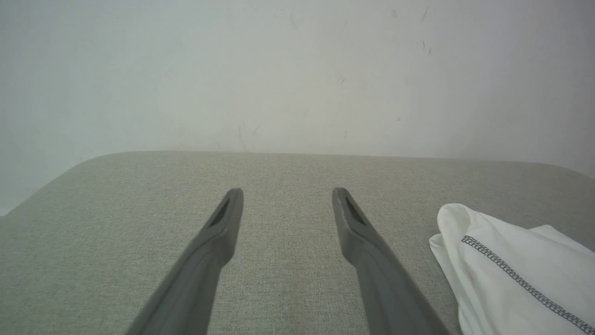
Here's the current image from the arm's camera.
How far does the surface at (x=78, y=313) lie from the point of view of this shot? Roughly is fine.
7 inches

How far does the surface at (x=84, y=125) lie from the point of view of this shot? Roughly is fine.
22 inches

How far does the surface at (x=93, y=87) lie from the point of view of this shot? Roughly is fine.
20 inches

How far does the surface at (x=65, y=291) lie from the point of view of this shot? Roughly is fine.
8 inches

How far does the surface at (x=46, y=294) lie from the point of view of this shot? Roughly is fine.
7 inches

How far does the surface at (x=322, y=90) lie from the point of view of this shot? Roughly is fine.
21 inches

